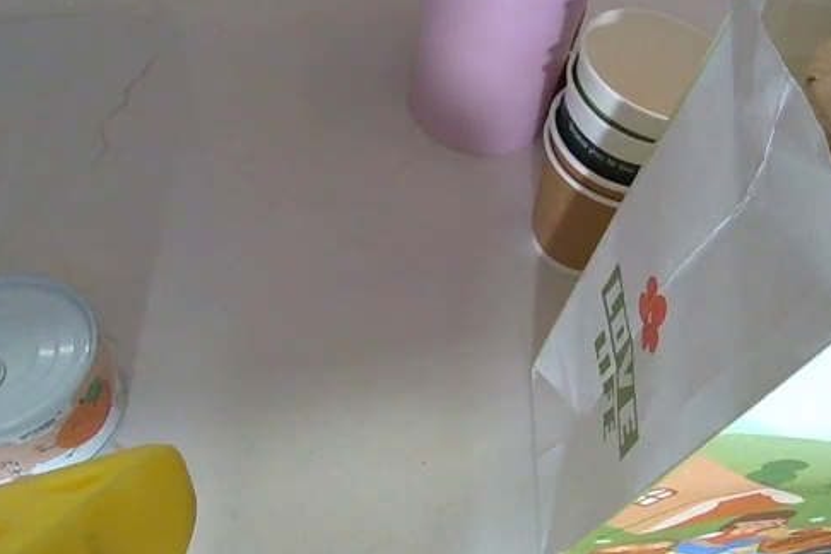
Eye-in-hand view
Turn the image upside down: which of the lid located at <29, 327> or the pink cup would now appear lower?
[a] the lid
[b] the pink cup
b
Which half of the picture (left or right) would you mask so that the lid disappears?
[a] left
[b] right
a
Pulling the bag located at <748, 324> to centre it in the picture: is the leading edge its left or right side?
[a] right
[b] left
b
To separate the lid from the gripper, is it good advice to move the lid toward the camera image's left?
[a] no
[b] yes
b
